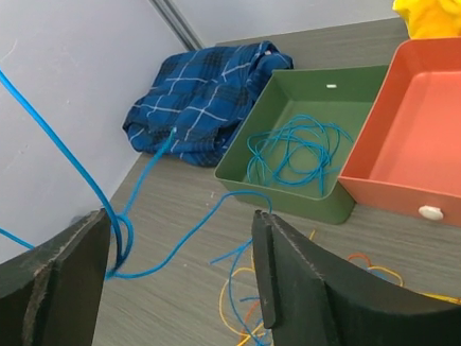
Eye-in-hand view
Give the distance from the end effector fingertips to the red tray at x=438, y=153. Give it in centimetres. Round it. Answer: Straight-line range from the fingertips to the red tray at x=438, y=153: 42 centimetres.
